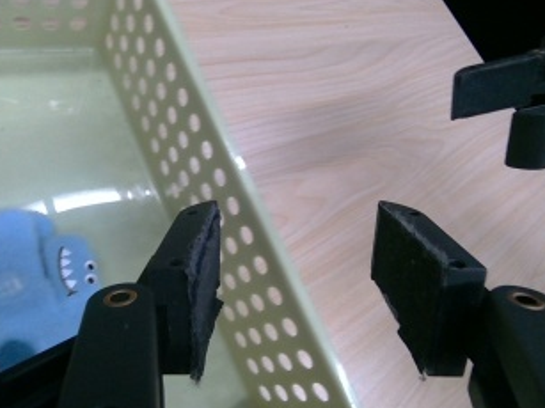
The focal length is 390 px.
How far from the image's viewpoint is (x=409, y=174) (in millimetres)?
371

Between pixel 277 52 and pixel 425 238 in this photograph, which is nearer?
pixel 425 238

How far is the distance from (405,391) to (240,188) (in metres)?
0.20

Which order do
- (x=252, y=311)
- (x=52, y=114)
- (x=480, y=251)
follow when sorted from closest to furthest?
(x=252, y=311), (x=52, y=114), (x=480, y=251)

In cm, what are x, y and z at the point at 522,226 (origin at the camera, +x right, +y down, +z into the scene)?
(28.2, 2.5, 43.7)

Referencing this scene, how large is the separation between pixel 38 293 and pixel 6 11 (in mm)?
152

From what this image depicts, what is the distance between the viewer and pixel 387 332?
28.5cm

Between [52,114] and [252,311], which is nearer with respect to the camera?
[252,311]

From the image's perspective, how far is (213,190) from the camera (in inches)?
7.41

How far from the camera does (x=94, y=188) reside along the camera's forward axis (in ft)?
0.72

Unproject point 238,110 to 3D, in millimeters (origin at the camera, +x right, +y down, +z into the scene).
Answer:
(-26, -72, 297)

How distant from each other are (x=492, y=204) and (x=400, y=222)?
1.326 feet

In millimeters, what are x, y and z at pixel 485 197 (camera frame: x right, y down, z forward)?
(231, -7, 421)

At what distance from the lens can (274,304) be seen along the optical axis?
0.17m

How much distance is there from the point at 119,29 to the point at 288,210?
15.8 centimetres

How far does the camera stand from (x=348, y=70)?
387 millimetres

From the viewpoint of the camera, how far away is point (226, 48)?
0.32 metres

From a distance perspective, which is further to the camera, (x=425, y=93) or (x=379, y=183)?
(x=425, y=93)

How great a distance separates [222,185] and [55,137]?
0.366 ft

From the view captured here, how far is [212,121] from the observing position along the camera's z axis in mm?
176

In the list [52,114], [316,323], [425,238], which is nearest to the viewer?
[425,238]

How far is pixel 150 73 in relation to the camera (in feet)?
0.68
